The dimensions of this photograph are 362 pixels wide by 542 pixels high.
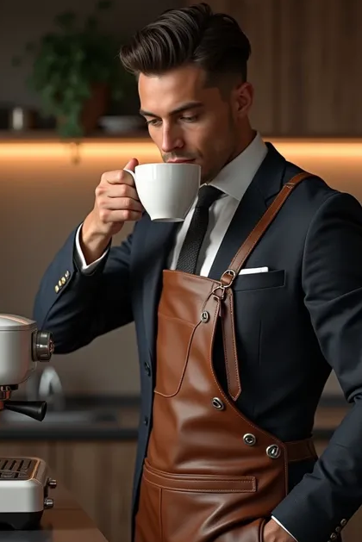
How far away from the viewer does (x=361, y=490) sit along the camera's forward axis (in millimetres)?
1690

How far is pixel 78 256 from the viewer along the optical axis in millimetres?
1990

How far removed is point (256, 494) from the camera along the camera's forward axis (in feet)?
5.74

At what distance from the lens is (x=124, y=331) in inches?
153

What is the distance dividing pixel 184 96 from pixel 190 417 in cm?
58

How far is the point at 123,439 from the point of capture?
3.25m

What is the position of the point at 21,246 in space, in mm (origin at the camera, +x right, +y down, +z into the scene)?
(-618, -94, 3889)

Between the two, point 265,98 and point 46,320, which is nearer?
point 46,320

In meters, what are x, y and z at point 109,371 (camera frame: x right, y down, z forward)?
(-0.28, 0.39, 3.90)

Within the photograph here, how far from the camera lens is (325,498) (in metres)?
1.67

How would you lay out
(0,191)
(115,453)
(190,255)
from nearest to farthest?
1. (190,255)
2. (115,453)
3. (0,191)

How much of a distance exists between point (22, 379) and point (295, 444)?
1.65ft

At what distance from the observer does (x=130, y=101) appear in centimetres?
385

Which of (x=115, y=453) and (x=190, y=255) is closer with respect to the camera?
(x=190, y=255)

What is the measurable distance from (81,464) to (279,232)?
5.50 feet

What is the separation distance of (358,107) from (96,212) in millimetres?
1878

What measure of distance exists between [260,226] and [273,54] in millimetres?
1822

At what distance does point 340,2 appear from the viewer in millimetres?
3511

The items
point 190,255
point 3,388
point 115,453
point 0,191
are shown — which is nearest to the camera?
point 3,388

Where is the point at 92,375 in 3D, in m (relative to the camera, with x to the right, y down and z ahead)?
(-0.34, 0.41, 3.90)

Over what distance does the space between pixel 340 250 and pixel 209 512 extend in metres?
0.51

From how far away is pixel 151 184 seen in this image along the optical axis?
168cm

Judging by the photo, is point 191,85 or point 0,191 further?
point 0,191
